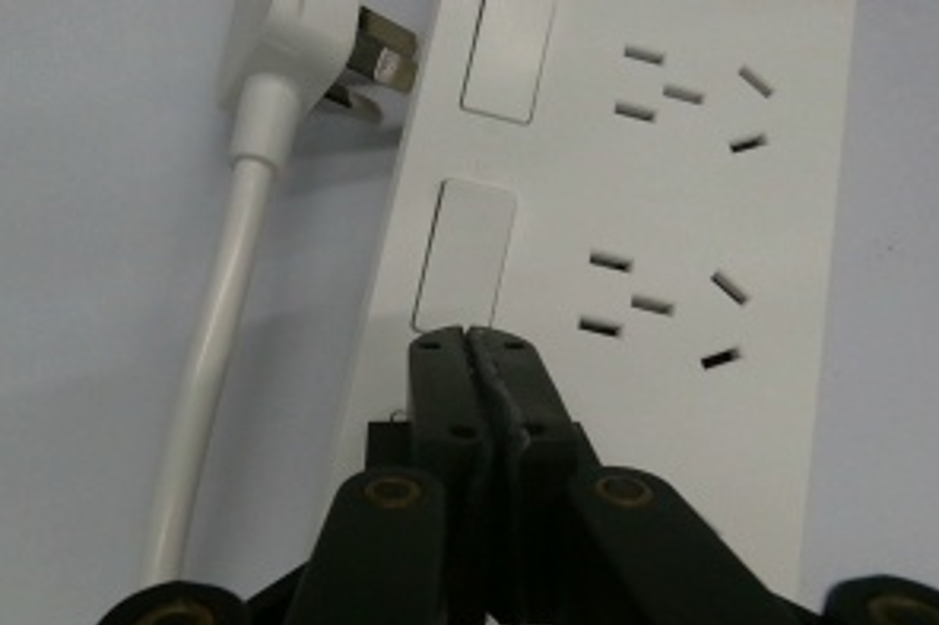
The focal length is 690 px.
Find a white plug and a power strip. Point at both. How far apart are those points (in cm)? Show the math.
White plug: at (299, 39), depth: about 12.0 cm
Power strip: at (613, 223), depth: about 12.9 cm
Offset in the image plane: about 6.5 cm
Depth offset = 12.9 - 12.0 = 0.9 cm
Total distance = sqrt(offset in the image plane^2 + depth offset^2) = sqrt(6.5^2 + 0.9^2) = 6.6 cm
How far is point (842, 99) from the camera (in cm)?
13.8
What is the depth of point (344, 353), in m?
0.145
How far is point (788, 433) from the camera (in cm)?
12.5
